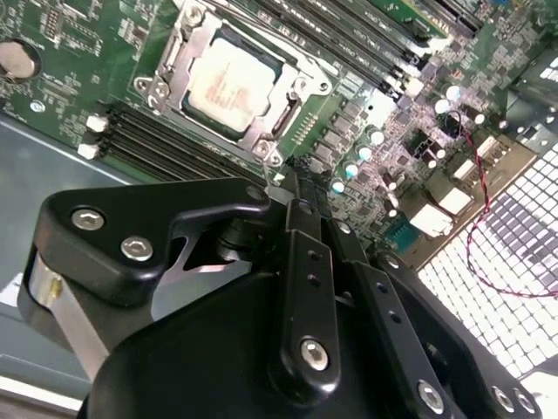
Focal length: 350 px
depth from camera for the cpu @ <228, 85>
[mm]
Roughly 198 mm.
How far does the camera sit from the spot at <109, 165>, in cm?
Roughly 23.4 cm.
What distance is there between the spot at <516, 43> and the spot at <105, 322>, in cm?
Roughly 23.9 cm.
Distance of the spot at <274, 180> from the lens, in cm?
Roughly 23.9 cm.
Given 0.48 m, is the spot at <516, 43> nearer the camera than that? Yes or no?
Yes.
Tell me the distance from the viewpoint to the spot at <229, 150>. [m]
Roughly 0.227 m.
